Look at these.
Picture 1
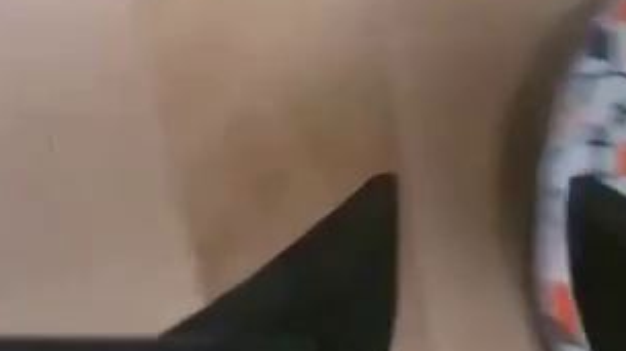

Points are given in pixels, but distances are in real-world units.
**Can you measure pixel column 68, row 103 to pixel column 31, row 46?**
0.013 m.

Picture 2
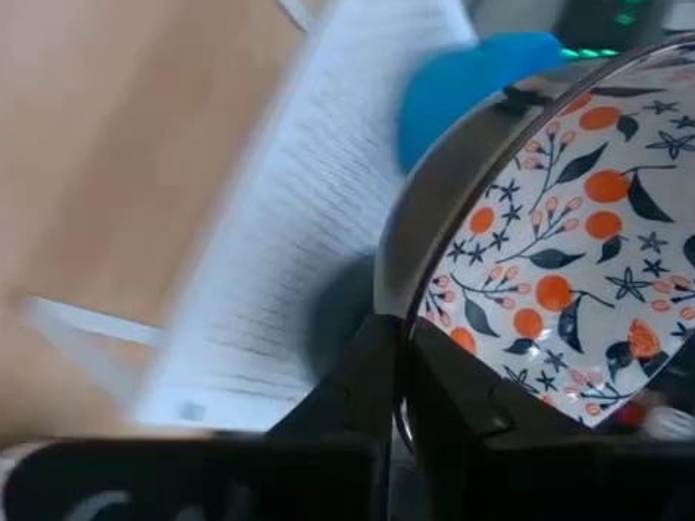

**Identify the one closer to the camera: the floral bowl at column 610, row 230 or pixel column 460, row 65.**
The floral bowl at column 610, row 230.

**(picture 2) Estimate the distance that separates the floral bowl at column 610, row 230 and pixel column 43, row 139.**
0.332 m.

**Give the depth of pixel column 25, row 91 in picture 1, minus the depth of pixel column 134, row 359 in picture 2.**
-0.260 m.

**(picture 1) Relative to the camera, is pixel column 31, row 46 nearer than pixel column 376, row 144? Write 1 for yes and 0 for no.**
1

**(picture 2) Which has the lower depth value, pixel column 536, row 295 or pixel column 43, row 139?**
Pixel column 536, row 295.

